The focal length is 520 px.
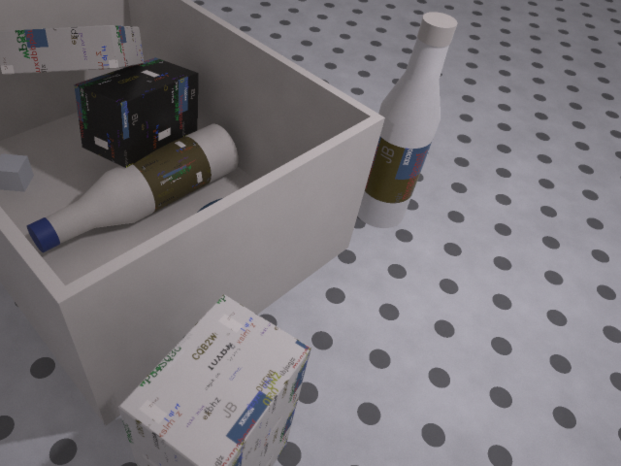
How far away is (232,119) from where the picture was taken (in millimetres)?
600

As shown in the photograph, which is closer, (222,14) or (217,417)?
(217,417)

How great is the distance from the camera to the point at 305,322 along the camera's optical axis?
19.70 inches

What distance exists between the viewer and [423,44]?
0.46 meters

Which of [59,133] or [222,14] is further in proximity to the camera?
[222,14]

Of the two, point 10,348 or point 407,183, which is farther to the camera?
point 407,183

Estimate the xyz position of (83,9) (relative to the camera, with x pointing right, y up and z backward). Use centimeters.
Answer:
(-26.8, 26.5, -59.9)

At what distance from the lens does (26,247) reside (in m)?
0.31

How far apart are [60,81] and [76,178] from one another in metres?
0.14

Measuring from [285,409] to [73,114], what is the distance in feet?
1.72

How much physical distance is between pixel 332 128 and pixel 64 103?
0.38 metres

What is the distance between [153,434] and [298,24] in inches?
32.25

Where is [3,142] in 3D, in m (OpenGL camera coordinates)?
(-0.376, 0.111, -0.613)

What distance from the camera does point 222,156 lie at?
1.902ft

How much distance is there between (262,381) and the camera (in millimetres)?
289

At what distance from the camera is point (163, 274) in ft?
1.13

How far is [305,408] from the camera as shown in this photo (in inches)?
17.40
